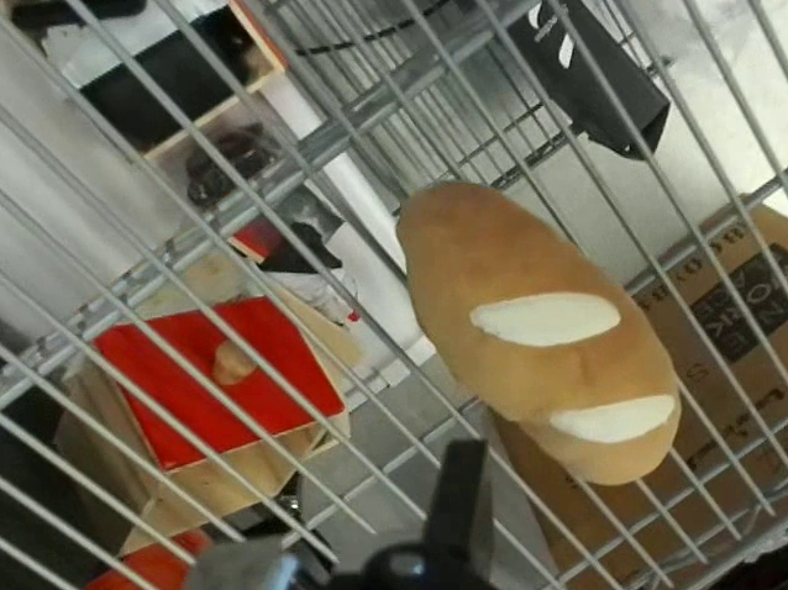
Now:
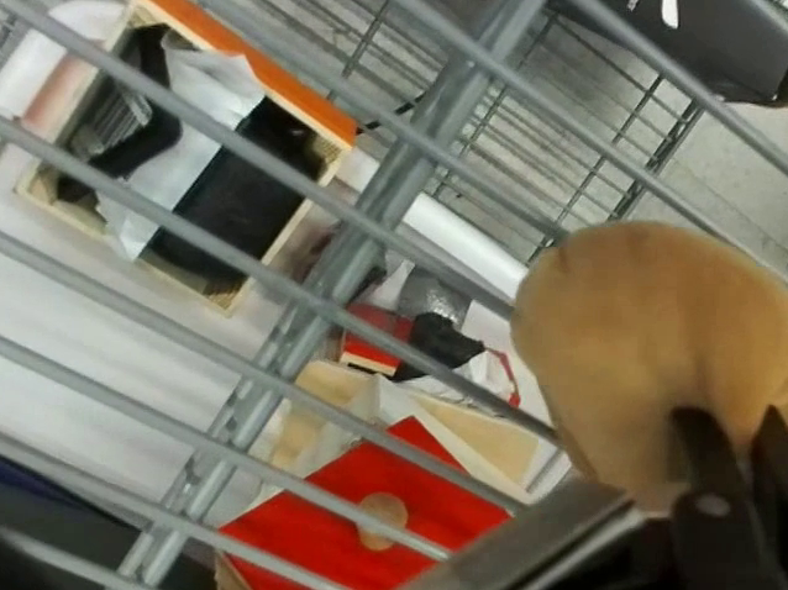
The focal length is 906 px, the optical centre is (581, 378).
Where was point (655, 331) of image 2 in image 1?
[503, 238]
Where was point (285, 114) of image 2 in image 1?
[238, 24]
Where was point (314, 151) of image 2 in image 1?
[247, 60]
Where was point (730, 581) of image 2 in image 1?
on the gripper
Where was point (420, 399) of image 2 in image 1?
[278, 290]
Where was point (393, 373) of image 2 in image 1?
[261, 262]
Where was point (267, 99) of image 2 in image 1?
[227, 8]
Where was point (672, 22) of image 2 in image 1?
[564, 63]
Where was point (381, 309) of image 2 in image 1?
[263, 208]
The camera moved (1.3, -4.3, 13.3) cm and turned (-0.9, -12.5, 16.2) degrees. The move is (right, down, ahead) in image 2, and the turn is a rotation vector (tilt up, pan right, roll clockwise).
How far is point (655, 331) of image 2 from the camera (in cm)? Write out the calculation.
Match in image 1: (503, 238)
Lens distortion: small
Without the rotation = (503, 238) rotated by (0.9, 12.5, -16.2) degrees = (661, 223)
Parallax in y = 223 − 331 = -108 px
Pixels from centre = 223 − 378 = -155 px
Depth = (focal length × move down − pixels from centre × move ahead) ÷ parallax = (906 × (-4.3) − (-155) × 13.3) ÷ (-108) = (-3895.8 − (-2061.5)) ÷ (-108) = -1834.3 ÷ (-108) = 17.0 cm
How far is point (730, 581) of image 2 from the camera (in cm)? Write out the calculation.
Match in image 1: it moves with the camera, so can't triangulate
Depth ≈ 10.8 cm
